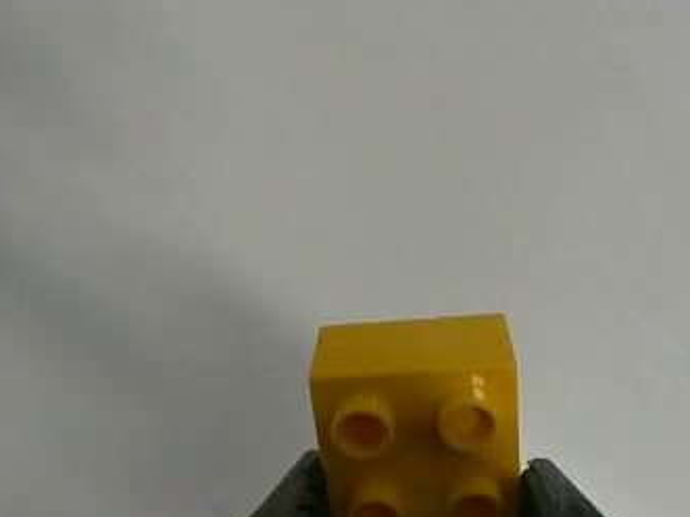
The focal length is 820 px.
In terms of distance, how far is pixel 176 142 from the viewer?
1.138 feet

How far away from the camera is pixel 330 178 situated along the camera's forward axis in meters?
0.342

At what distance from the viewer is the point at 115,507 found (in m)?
0.315

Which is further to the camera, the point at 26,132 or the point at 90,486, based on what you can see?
the point at 26,132

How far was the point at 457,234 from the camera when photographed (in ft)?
1.098

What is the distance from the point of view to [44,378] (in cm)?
32.7

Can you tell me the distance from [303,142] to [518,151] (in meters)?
0.088

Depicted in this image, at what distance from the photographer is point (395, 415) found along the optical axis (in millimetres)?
123

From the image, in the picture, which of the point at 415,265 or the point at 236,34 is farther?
the point at 236,34

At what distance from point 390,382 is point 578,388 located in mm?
218

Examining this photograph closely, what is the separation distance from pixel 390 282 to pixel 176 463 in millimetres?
109

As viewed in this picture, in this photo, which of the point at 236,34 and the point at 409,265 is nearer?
the point at 409,265

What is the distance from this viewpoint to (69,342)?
12.98 inches

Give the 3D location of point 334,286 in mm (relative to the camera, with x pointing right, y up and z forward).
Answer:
(-4, -12, 331)

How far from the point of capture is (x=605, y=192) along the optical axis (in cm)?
33.7

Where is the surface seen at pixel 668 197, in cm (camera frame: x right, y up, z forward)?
(13.6, 2.6, 33.6)

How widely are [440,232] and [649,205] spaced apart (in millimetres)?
89

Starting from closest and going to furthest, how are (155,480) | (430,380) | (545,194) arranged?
(430,380)
(155,480)
(545,194)

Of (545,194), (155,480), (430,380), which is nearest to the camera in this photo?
(430,380)

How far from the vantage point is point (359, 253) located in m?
0.334

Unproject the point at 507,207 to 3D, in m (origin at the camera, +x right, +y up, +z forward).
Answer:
(0.067, 0.021, 0.337)

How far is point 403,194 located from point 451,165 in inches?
0.93

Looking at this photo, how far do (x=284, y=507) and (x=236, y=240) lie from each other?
22.9cm
